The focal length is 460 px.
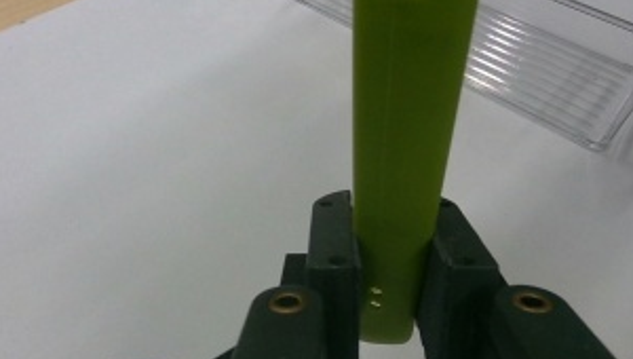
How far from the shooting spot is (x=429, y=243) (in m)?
0.09

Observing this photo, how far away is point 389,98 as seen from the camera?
0.07 metres

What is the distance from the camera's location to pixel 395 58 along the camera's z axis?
2.56 inches

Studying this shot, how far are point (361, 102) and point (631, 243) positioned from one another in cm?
22.6

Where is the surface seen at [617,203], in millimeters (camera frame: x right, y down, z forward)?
(167, 13, 243)

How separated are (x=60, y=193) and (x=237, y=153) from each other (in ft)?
0.30

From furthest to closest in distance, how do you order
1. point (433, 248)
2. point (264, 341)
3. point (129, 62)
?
point (129, 62), point (433, 248), point (264, 341)

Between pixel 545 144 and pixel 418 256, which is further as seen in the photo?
pixel 545 144

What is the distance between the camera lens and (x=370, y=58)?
0.07 meters

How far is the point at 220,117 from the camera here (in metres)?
0.28

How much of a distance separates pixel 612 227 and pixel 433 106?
0.22 m

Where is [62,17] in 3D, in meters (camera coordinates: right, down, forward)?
(-0.181, -0.115, 0.342)

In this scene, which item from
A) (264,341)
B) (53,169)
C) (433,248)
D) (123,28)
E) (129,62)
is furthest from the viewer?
(123,28)

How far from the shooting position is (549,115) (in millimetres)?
285

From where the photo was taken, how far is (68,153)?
0.856ft

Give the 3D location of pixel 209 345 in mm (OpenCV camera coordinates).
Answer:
(-45, 70, 194)

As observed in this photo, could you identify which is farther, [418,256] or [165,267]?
[165,267]

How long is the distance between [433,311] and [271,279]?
139 millimetres

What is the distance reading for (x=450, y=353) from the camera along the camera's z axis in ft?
0.25

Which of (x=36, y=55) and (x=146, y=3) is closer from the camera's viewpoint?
(x=36, y=55)

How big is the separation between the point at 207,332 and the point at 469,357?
14.6 cm

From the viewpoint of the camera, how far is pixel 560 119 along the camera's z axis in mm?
282
